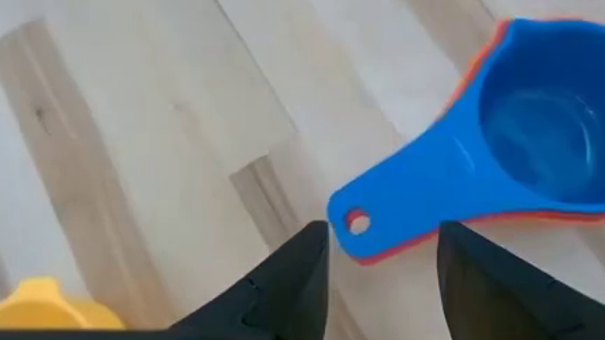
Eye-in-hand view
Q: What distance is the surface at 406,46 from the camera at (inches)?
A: 9.5 inches
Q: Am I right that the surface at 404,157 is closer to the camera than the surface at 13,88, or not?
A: yes
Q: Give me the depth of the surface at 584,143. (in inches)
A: 7.5 inches
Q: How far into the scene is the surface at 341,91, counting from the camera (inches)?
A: 9.5 inches
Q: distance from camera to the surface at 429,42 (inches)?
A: 9.5 inches
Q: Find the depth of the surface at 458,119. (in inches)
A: 6.3 inches
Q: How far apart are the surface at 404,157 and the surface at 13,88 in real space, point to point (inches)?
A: 9.3 inches
